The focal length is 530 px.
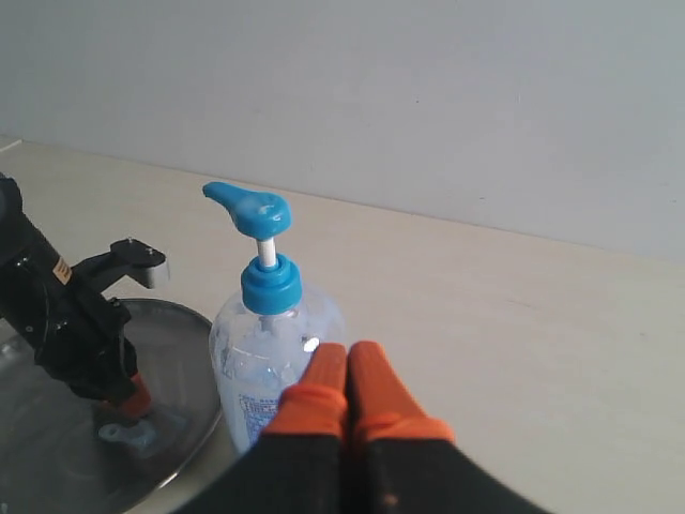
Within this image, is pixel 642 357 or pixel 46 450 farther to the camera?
pixel 642 357

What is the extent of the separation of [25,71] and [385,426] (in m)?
1.026

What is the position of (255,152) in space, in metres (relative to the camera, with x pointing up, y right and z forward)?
(0.128, -0.131, 0.804)

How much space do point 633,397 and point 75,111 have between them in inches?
35.71

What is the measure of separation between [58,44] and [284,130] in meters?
0.397

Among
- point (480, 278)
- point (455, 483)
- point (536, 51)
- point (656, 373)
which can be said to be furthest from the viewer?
point (480, 278)

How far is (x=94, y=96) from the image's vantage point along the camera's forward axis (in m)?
0.870

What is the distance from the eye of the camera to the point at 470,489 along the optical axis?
0.215 feet

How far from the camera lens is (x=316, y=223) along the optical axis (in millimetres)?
742

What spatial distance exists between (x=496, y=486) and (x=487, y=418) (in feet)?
1.446

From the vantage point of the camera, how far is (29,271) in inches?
13.06

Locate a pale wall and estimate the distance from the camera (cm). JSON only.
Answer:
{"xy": [428, 96], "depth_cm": 64.8}

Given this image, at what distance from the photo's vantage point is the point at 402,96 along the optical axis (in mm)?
661

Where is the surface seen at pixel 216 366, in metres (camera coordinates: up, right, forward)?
(-0.080, -0.077, 0.327)

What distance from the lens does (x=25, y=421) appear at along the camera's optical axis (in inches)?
19.04

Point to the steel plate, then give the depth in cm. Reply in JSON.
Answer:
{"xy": [43, 451], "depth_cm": 45.8}

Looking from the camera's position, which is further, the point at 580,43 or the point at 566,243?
the point at 566,243

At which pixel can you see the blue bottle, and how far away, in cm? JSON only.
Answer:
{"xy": [269, 343], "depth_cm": 30.7}

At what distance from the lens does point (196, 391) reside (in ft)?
1.655

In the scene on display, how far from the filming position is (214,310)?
600 millimetres
